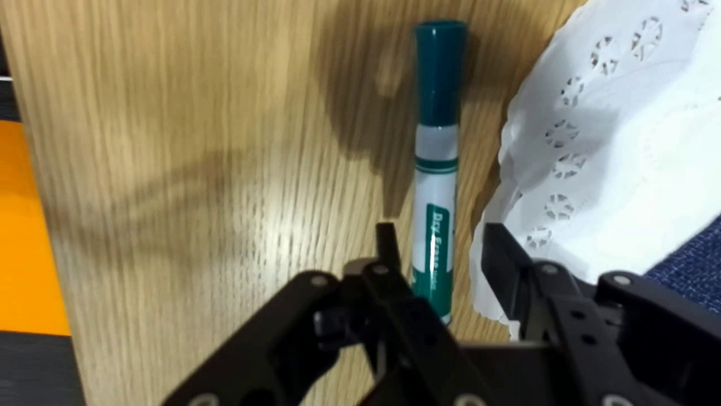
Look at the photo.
the spot at pixel x=671, y=122 ↔ the spot at pixel x=536, y=45 distance (inches):
2.6
real distance the spot at pixel x=88, y=223 to the spot at pixel x=137, y=156 (inches):
1.6
measured distance the spot at pixel x=637, y=117 to the spot at pixel x=194, y=199 (inches):
7.2
